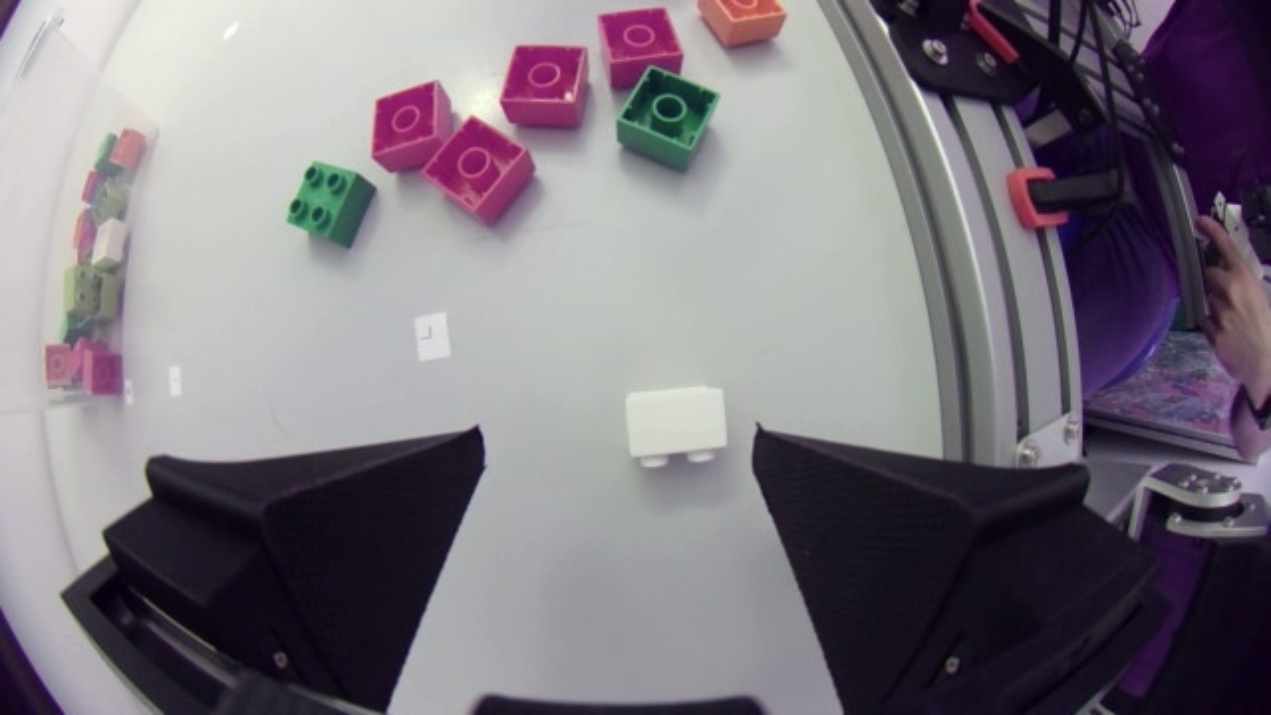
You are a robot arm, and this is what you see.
Prompt: In the real world, how wide is the white brick at pixel column 672, row 422 (mm)? A rough figure will do.
Response: 21

Prompt: Figure out the length of the white brick at pixel column 672, row 422. Use mm. A rough figure will do.
Response: 31

Prompt: The green brick at pixel column 330, row 203 and the white brick at pixel column 672, row 422: distance (mm)? A rough figure will do.
Response: 166

Prompt: When you look at this photo, can you tell me which of the two, the white brick at pixel column 672, row 422 or the green brick at pixel column 330, row 203, is positioned farther away from the camera that took it?
Response: green brick

